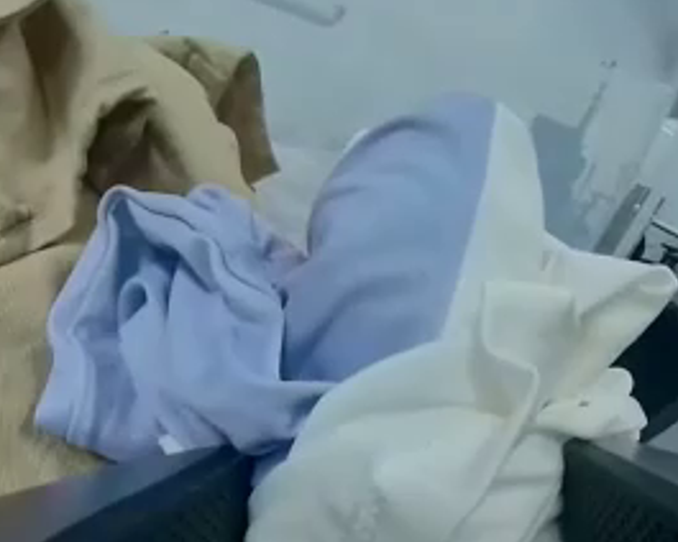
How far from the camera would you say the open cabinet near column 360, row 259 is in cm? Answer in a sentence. This photo doesn't show any open cabinet.
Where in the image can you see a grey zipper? I'd need a view that shows the grey zipper, and this one doesn't.
